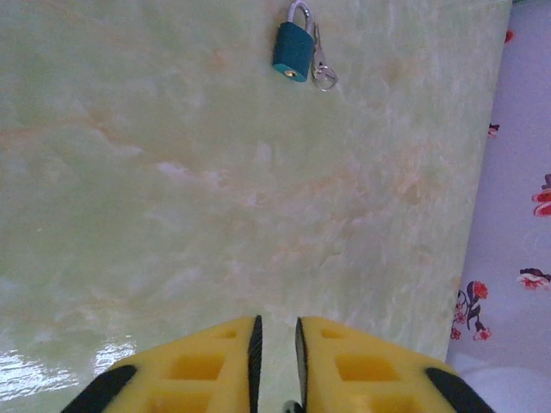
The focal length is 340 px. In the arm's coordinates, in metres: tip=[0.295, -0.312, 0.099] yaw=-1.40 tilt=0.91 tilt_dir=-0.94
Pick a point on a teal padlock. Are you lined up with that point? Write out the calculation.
Teal padlock: at (293, 51)
Where the gripper would land if lowered vertically: (139, 254)
Error right in the image: about 0.087 m
Error up in the image: about 0.102 m
Image right, in the arm's axes = (cos(yaw), sin(yaw)) = (cos(-1.40), sin(-1.40)) = (0.170, -0.985)
Image up, in the arm's axes = (-sin(yaw), cos(yaw)) = (0.985, 0.170)
Move = error right * image right + error up * image up = 0.087 * (0.170, -0.985) + 0.102 * (0.985, 0.170) = (0.115, -0.068) m
New position = tip + move = (0.295, -0.312) + (0.115, -0.068) = (0.410, -0.380) m
Distance to move = sqrt(0.115^2 + (-0.068)^2) = 0.134 m
Lined up (within 0.02 m)? 0.134 >= 0.02, so no
